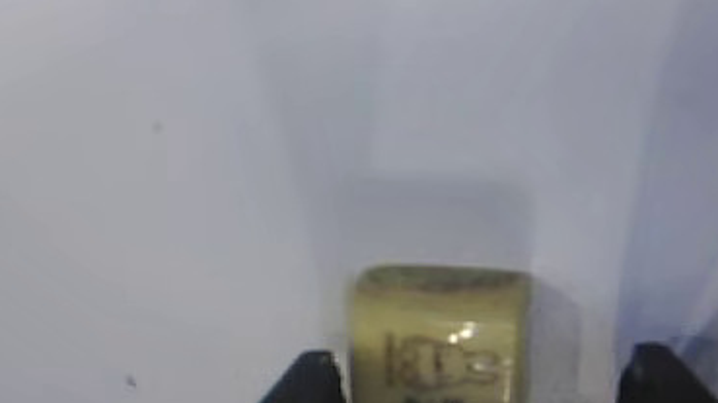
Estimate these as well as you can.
> Please report the left/right offset of the yellowish eraser from the gripper. Report lengths in mm.
5 left
